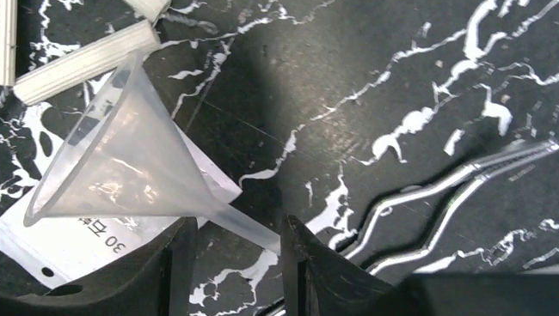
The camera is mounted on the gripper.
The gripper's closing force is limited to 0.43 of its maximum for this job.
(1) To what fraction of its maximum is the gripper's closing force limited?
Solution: 0.43 of its maximum
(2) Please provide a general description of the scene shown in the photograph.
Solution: A translucent white funnel lies on a dark, marble-patterned surface, with its narrow stem near two black gripper fingers. A white printed piece of paper or card lies beneath the funnel, and a shiny, bent metal tool is on the right. Some pale, stick-like objects are visible in the upper left.
(3) Depth reading at pixel x=430, y=148 (cm)? No need to be exact.
Solution: About 16 centimetres from the camera.
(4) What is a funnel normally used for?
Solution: A funnel is normally used to guide liquid or powder into a container with a narrow opening.
(5) Tell me the distance from the viewpoint to the point at x=63, y=20. In cm, please. No need to be exact.
Solution: The point at x=63, y=20 sits about 13 centimetres away.
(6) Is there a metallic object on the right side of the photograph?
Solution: Yes, there is a metallic object on the right side.
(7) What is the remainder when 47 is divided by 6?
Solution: The remainder is 5.
